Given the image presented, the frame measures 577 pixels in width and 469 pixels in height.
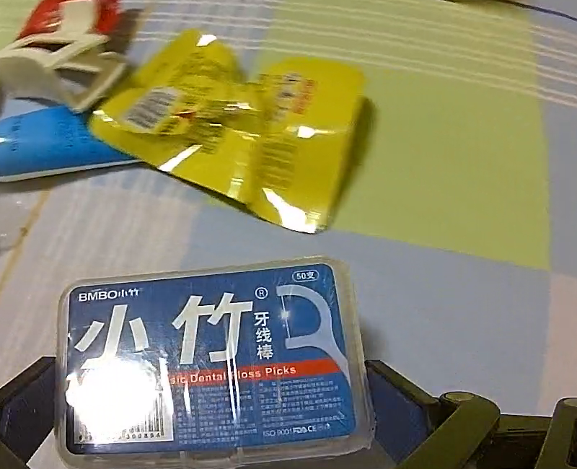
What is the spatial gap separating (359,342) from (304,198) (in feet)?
0.325

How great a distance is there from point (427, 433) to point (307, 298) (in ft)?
0.156

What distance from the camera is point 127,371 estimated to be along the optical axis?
0.396 ft

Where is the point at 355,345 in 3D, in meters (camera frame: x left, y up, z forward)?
(-0.017, -0.027, 0.127)

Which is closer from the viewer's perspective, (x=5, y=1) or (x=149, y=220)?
(x=149, y=220)

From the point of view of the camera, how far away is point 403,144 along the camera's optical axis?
0.782 ft

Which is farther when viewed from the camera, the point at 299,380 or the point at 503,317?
the point at 503,317

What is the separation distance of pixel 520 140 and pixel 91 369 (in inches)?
8.30

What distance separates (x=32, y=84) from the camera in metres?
0.245

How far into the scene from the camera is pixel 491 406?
0.299 ft

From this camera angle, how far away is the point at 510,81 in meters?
0.255

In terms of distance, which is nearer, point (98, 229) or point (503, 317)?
point (503, 317)

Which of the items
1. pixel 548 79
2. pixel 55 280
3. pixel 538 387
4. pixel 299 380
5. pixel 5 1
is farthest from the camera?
pixel 5 1

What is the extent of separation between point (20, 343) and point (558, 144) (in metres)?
0.259

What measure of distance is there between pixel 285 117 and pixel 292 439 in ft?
0.468

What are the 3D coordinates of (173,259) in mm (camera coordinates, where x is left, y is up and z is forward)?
(46, -10, 214)

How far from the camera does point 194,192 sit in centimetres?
22.9

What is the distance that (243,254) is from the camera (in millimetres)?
214

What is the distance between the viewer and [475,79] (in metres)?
0.257

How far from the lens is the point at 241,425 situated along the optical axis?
11.6 centimetres

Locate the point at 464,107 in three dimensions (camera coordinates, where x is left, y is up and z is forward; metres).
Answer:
(-0.087, 0.061, 0.248)

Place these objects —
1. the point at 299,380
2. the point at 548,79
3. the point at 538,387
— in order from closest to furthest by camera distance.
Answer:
the point at 299,380 < the point at 538,387 < the point at 548,79

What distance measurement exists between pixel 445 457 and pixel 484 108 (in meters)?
0.209
